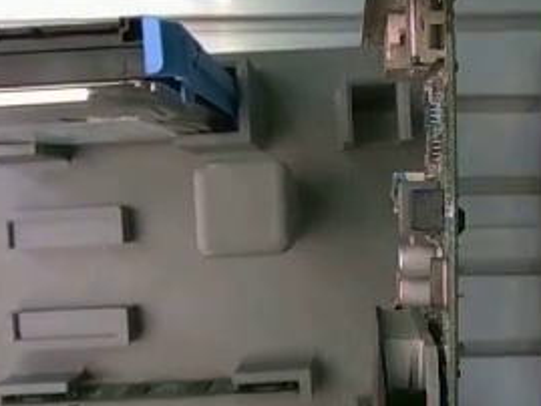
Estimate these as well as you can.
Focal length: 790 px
(1) Which of these is closer to the viewer: the surface at (17, 376) or the gpu at (429, 222)?
Solution: the gpu at (429, 222)
(2) Estimate how far from the lens the surface at (105, 390) is. In millimeters, please.
Solution: 383 mm
(3) Relative to the camera, is the surface at (93, 386) nearer than the surface at (15, 63)?
Solution: nope
(4) Say the depth of the surface at (477, 15). In millimeters, please.
Solution: 376 mm
(5) The surface at (9, 256) is less than 180 mm from camera, true?
Solution: nope
